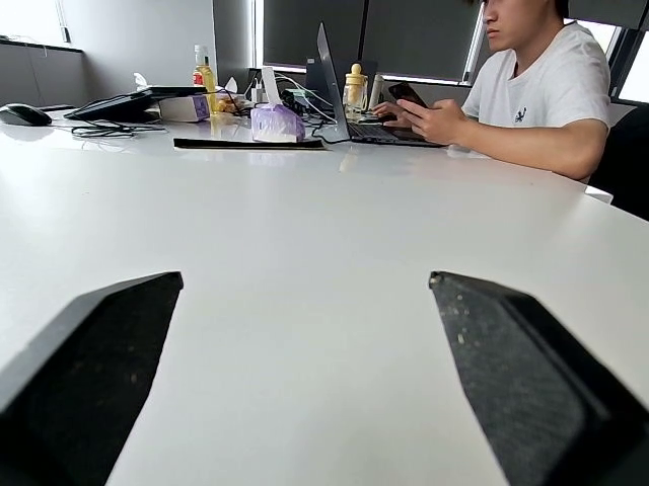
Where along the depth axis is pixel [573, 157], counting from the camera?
About 53 centimetres

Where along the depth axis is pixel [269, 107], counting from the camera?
About 57 centimetres

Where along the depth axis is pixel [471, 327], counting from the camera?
About 8 centimetres

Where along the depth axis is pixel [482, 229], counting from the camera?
About 30 centimetres

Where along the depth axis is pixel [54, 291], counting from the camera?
About 17 centimetres

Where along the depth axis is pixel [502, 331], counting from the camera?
About 7 centimetres

